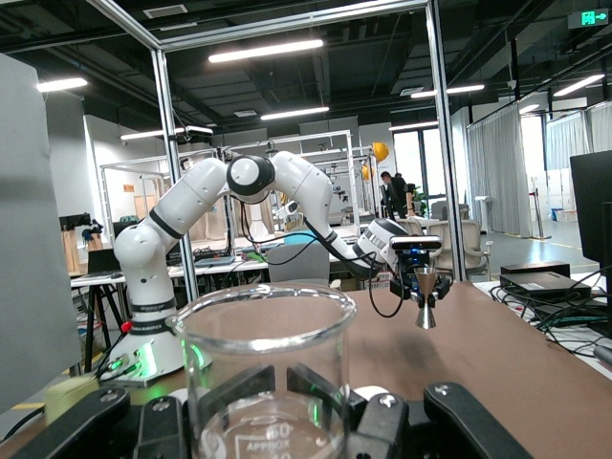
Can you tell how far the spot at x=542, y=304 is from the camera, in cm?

In this image, the depth of the spot at x=542, y=304 is roughly 109.7 centimetres.

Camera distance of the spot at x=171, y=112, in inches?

In this image, the depth of the spot at x=171, y=112 is roughly 63.8 inches.

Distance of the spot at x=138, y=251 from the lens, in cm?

In camera coordinates, the spot at x=138, y=251 has a depth of 87.3 centimetres.

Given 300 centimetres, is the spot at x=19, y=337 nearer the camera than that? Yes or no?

Yes

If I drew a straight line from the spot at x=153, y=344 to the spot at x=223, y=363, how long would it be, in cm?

A straight line from the spot at x=153, y=344 to the spot at x=223, y=363 would be 94.8 centimetres long.

